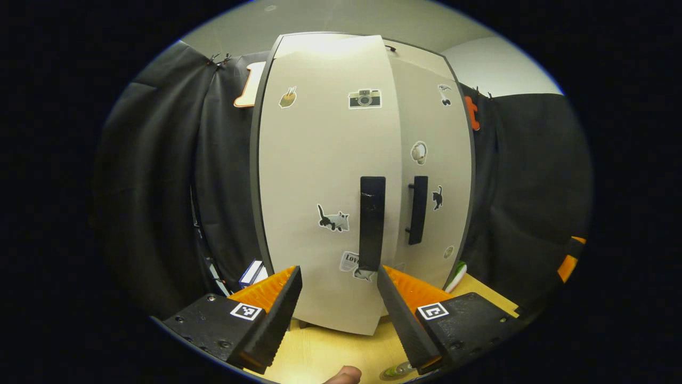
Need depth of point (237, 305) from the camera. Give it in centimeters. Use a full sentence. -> The camera is separated from point (237, 305) by 6.1cm.
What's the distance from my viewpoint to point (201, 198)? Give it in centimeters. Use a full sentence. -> The camera sees point (201, 198) at a depth of 55.7cm.
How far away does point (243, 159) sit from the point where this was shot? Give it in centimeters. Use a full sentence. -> The distance between the lens and point (243, 159) is 62.6cm.
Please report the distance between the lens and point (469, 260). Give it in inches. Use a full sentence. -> The range from the camera to point (469, 260) is 32.7in.
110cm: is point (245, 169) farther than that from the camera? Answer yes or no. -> No.
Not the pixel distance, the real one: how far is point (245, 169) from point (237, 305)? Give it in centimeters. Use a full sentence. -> Point (245, 169) and point (237, 305) sit about 69.9cm from each other.
